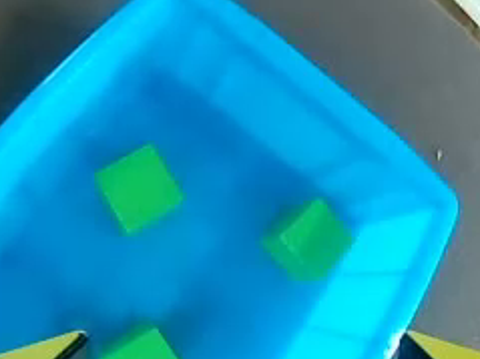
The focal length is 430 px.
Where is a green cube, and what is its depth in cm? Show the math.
Position in the image: (137, 185)
Opposite edges: (108, 206), (168, 172)
Span in the image = sqrt((168 - 108)**2 + (206 - 172)**2) = 69 px
Physical span ~ 2.9 cm
Distance = focal length * physical span / span in the image = 430 * 2.9 / 69 = 18.1 cm
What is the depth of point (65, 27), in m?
0.212
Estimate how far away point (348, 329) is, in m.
0.178
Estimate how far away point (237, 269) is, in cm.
21.0
